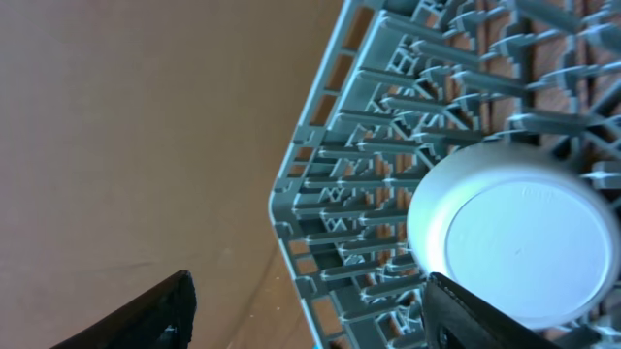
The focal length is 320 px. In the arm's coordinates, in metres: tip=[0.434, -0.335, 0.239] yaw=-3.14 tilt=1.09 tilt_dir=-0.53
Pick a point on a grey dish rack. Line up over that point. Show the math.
Grey dish rack: at (412, 98)
Where the gripper would land: (548, 241)
Offset right in the picture ≈ -0.117 m
Offset up in the picture ≈ 0.113 m
Picture right, in the arm's axes = (cos(yaw), sin(yaw)) = (cos(-3.14), sin(-3.14)) = (-1.000, -0.002)
Picture up, in the arm's axes = (-sin(yaw), cos(yaw)) = (0.002, -1.000)
Move = offset right · picture right + offset up · picture up = -0.117 · (-1.000, -0.002) + 0.113 · (0.002, -1.000) = (0.117, -0.113) m
Goal = tip + move = (0.434, -0.335) + (0.117, -0.113) = (0.551, -0.448) m
Distance to move = √(0.117² + (-0.113)²) = 0.163 m
Lined up already (within 0.02 m)? 0.163 ≥ 0.02, so no
